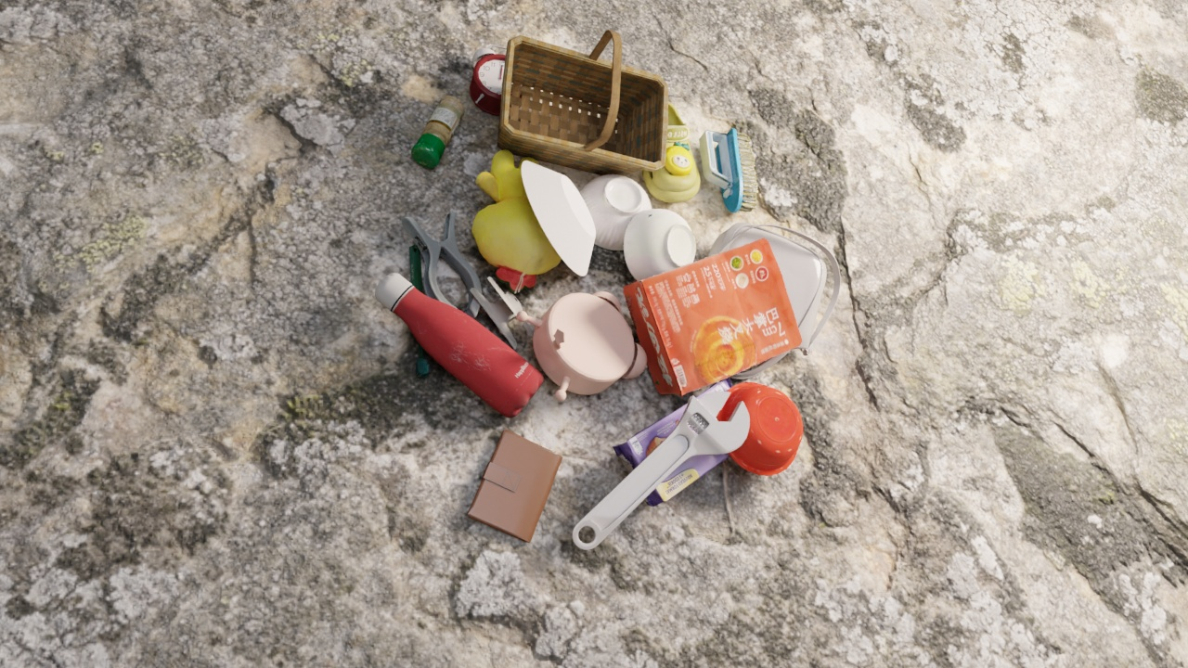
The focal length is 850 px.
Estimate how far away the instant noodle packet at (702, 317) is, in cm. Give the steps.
Edges: (639, 343), (787, 292)
Physical span parallel to the image plane ≈ 21.3 cm
Apparent span = √((787 - 639)² + (343 - 292)²) = 157 px
Distance = focal length × physical span / apparent span = 850 × 21.3 / 157 = 115.3 cm
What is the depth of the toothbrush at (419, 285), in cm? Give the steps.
Edges: (414, 242), (422, 377)
Physical span parallel to the image plane ≈ 17.7 cm
Apparent span = √((422 - 414)² + (377 - 242)²) = 135 px
Distance = focal length × physical span / apparent span = 850 × 17.7 / 135 = 111.4 cm
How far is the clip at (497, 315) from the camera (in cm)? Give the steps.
Edges: (471, 288), (518, 348)
Physical span parallel to the image plane ≈ 10.3 cm
Apparent span = √((518 - 471)² + (348 - 288)²) = 76 px
Distance = focal length × physical span / apparent span = 850 × 10.3 / 76 = 115.2 cm
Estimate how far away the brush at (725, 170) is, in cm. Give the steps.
Edges: (724, 132), (733, 212)
Physical span parallel to the image plane ≈ 12.6 cm
Apparent span = √((733 - 724)² + (212 - 132)²) = 81 px
Distance = focal length × physical span / apparent span = 850 × 12.6 / 81 = 132.2 cm
